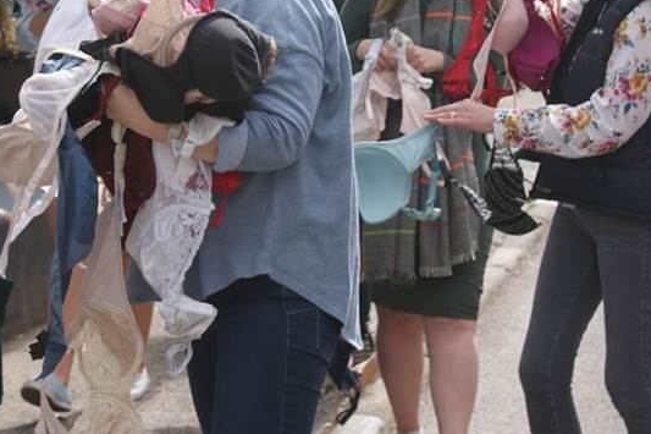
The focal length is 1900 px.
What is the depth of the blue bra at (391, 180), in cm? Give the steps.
Edges: (438, 126), (364, 222)
True size ≈ 32.6 cm
Size in pixels = √((438 − 364)² + (222 − 126)²) = 121 px
Depth = focal length × true size / size in pixels = 1900 × 32.6 / 121 = 511.9 cm
